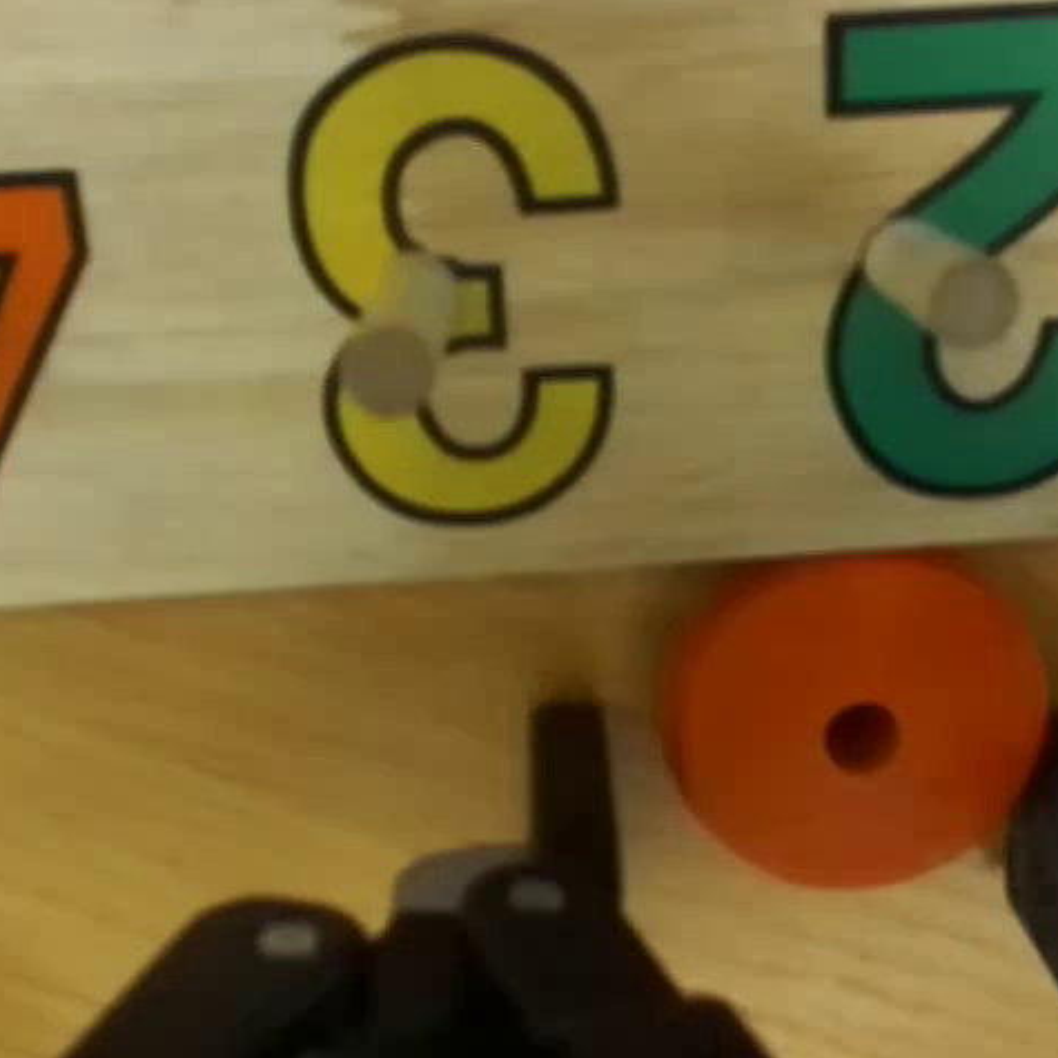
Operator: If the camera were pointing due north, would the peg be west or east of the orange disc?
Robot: West
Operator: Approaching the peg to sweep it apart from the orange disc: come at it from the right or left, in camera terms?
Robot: Right
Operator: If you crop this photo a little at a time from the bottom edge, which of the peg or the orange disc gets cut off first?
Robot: The orange disc
